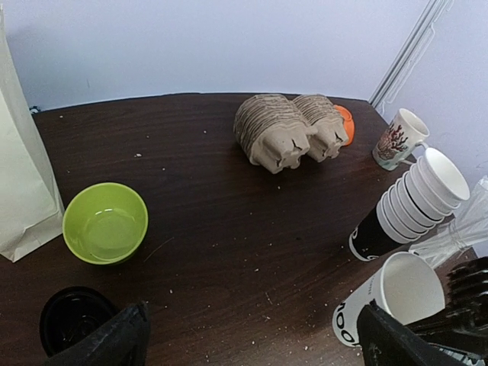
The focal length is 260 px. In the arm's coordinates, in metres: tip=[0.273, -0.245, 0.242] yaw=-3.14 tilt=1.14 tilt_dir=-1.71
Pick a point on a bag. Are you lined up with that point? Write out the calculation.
Bag: at (31, 205)
Going straight down, the gripper lands at: (201, 348)
Gap right in the image: about -0.226 m
Gap up in the image: about 0.105 m
Image right, in the arm's axes = (cos(yaw), sin(yaw)) = (cos(-3.14), sin(-3.14)) = (-1.000, -0.002)
Image up, in the arm's axes = (-sin(yaw), cos(yaw)) = (0.002, -1.000)
Move = gap right * image right + gap up * image up = -0.226 * (-1.000, -0.002) + 0.105 * (0.002, -1.000) = (0.226, -0.105) m
New position = tip + move = (0.273, -0.245) + (0.226, -0.105) = (0.499, -0.350) m
Length of the move = sqrt(0.226^2 + (-0.105)^2) = 0.249 m
Lined up (within 0.02 m)? 0.249 >= 0.02, so no
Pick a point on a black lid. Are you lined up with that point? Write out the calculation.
Black lid: at (77, 310)
Going straight down, the gripper lands at: (201, 348)
Gap right in the image: about -0.135 m
Gap up in the image: about 0.010 m
Image right, in the arm's axes = (cos(yaw), sin(yaw)) = (cos(-3.14), sin(-3.14)) = (-1.000, -0.002)
Image up, in the arm's axes = (-sin(yaw), cos(yaw)) = (0.002, -1.000)
Move = gap right * image right + gap up * image up = -0.135 * (-1.000, -0.002) + 0.010 * (0.002, -1.000) = (0.135, -0.010) m
New position = tip + move = (0.273, -0.245) + (0.135, -0.010) = (0.408, -0.255) m
Length of the move = sqrt(0.135^2 + (-0.010)^2) = 0.135 m
Lined up (within 0.02 m)? 0.135 >= 0.02, so no
